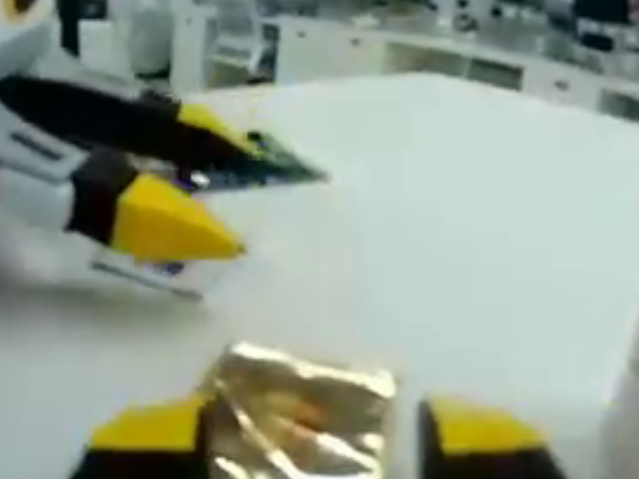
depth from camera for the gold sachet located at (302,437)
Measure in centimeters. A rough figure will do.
about 14 cm

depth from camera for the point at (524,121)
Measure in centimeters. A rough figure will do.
about 65 cm

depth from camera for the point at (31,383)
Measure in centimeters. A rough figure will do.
about 14 cm

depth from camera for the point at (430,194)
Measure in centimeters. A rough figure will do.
about 34 cm

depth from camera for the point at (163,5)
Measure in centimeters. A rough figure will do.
about 404 cm

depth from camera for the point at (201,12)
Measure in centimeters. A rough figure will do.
about 329 cm

